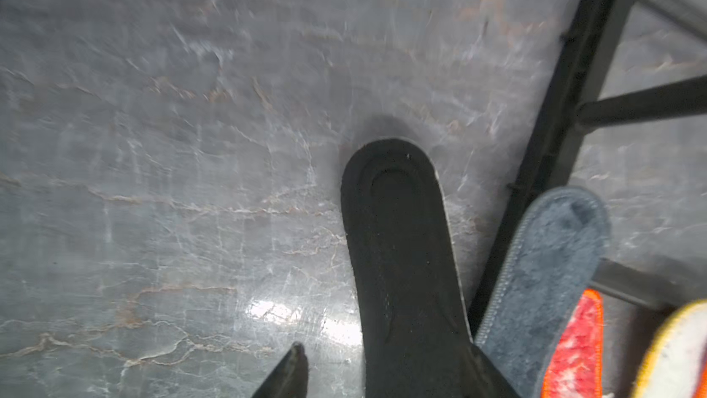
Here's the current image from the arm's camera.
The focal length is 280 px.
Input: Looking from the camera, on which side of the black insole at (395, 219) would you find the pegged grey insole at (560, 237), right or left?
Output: right
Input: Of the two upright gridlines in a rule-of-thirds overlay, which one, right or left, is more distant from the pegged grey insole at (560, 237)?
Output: left
